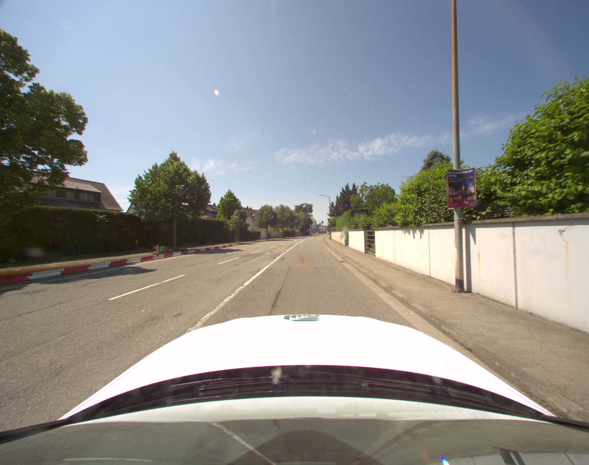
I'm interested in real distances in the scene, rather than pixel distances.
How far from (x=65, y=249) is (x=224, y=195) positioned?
91.6 feet

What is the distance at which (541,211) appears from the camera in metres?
3.57

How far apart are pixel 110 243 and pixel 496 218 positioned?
24.5 meters

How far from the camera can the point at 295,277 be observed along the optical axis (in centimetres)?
743

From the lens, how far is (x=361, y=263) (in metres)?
9.96

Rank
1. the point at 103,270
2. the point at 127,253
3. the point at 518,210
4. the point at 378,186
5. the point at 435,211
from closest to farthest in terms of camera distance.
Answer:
the point at 518,210
the point at 435,211
the point at 103,270
the point at 127,253
the point at 378,186

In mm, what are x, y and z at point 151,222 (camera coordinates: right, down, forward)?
(-12728, -754, 19125)

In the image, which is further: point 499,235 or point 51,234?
point 51,234

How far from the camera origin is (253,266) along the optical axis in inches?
390

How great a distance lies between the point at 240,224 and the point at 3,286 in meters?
26.5

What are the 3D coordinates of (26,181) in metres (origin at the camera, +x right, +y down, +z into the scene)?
(-12.67, -2.27, 10.24)

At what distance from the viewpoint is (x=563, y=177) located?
299cm

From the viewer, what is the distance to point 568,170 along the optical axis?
3.03 meters

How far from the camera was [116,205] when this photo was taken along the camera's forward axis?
3887 centimetres

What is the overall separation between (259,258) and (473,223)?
10.5m

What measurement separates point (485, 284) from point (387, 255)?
571 centimetres

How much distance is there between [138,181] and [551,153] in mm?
23613

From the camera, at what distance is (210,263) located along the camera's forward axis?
1171 cm

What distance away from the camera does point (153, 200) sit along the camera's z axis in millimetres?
19104

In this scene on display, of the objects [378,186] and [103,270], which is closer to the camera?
[103,270]

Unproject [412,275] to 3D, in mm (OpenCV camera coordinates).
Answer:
(3620, 1388, 7002)

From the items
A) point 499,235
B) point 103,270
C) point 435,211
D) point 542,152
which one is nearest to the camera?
point 542,152

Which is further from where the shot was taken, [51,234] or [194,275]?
[51,234]
